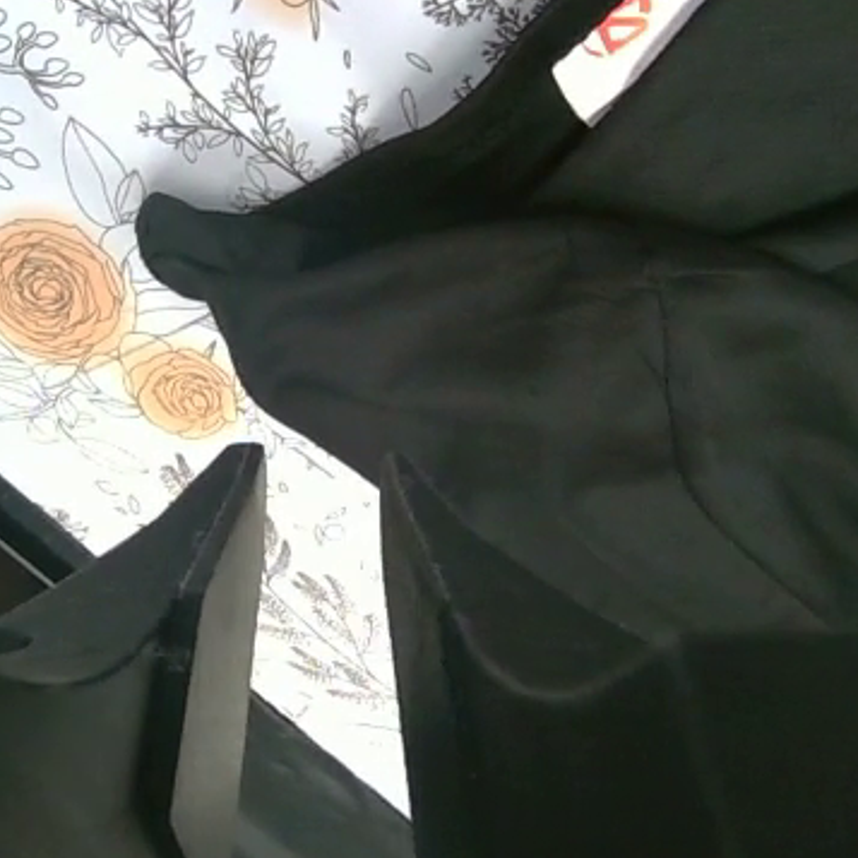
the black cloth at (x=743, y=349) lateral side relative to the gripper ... Right
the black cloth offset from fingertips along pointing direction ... 1.9 in
